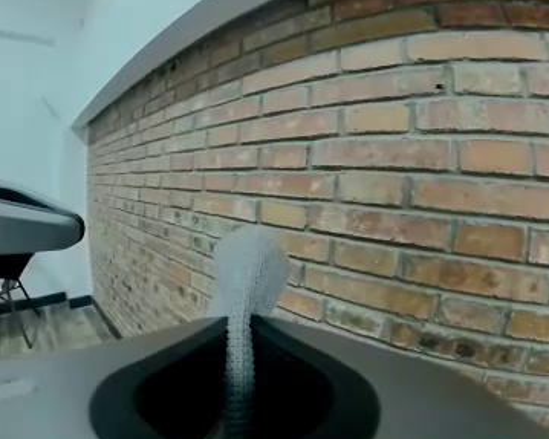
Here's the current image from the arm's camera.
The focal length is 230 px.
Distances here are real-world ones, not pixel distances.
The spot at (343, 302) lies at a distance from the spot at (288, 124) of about thirty-six centimetres.
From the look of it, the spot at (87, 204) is one hundred thirty-nine centimetres from the camera.
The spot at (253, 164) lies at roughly fifty centimetres from the camera.
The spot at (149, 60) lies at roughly fifty-nine centimetres from the camera.
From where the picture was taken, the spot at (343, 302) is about forty-one centimetres away.
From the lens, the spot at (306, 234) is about forty-five centimetres away.
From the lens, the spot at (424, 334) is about thirty-three centimetres away.
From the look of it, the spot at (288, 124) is forty-four centimetres from the camera.
